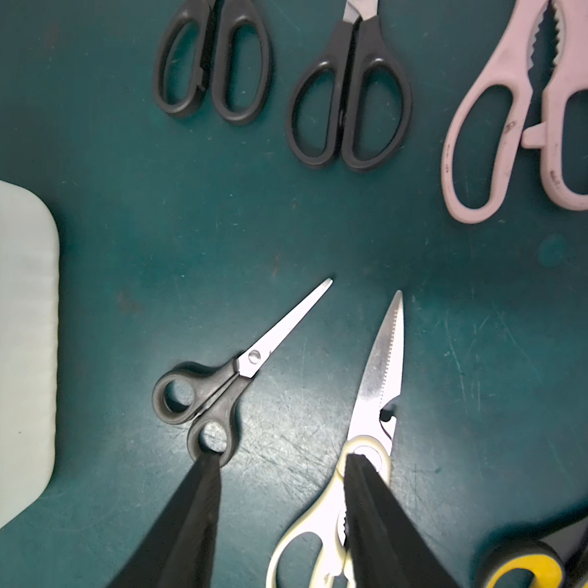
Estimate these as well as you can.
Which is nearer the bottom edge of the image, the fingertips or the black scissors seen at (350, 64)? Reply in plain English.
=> The fingertips are nearer the bottom of the image than the black scissors seen at (350, 64).
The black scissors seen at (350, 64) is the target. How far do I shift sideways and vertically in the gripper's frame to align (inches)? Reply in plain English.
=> To line the gripper up with the black scissors seen at (350, 64) in its own frame, it should move 1.6 inches right and 4.4 inches up.
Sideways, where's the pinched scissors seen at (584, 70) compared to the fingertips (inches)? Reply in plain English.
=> The TCP must translate sideways to align with the pinched scissors seen at (584, 70), by 5.5 inches right.
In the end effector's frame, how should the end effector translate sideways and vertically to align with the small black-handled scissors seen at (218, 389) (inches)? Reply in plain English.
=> To line the gripper up with the small black-handled scissors seen at (218, 389) in its own frame, it should move 1.4 inches left and 2.3 inches down.
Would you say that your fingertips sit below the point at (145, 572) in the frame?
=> No.
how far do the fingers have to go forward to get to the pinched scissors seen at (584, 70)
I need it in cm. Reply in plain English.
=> The axial distance from the jaws to the pinched scissors seen at (584, 70) is 11.7 centimetres.
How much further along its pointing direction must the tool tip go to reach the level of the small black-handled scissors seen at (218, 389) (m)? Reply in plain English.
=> The along-axis distance from the fingertips to the small black-handled scissors seen at (218, 389) works out to 0.102 metres.
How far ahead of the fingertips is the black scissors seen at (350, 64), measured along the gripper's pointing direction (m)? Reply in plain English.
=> In the gripper's forward direction, the gap from the tips to the black scissors seen at (350, 64) measures 0.153 metres.
